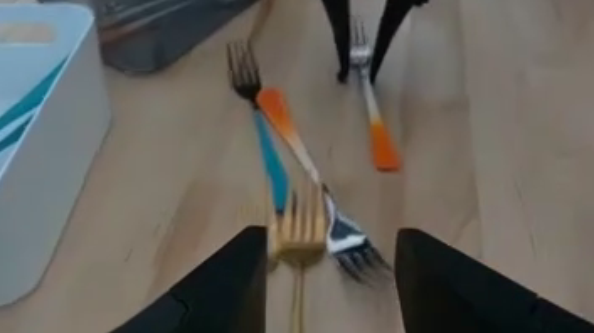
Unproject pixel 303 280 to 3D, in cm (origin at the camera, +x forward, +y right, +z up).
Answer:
(30.9, 0.4, -6.4)

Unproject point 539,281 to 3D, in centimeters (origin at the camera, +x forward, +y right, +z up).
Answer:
(30.7, 13.6, -6.5)

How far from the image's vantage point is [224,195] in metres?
0.354

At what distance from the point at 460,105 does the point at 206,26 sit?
0.227m

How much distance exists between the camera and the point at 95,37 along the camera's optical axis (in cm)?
36.2

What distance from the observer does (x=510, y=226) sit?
13.13 inches

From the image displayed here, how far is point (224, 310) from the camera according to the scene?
2.75 inches

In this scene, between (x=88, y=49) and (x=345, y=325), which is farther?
(x=88, y=49)

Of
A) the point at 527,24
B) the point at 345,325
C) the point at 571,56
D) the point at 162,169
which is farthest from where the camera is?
the point at 527,24

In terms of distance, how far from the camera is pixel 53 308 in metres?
0.298

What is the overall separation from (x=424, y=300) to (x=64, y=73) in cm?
28.6

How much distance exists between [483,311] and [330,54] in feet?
1.343

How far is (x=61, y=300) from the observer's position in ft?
0.987

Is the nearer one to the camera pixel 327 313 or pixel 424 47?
pixel 327 313

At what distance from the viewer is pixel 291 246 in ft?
1.057

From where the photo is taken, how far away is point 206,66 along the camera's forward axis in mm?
455

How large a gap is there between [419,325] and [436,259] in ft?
0.040

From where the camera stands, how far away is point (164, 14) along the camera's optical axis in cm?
43.1

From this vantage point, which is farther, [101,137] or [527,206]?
[101,137]

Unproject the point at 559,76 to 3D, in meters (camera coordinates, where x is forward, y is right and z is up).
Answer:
(0.438, 0.210, 0.072)

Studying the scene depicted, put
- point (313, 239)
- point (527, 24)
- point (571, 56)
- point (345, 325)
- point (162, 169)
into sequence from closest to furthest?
point (345, 325), point (313, 239), point (162, 169), point (571, 56), point (527, 24)

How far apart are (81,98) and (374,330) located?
22.8 cm

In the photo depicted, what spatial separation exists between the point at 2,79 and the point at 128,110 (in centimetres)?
9.7
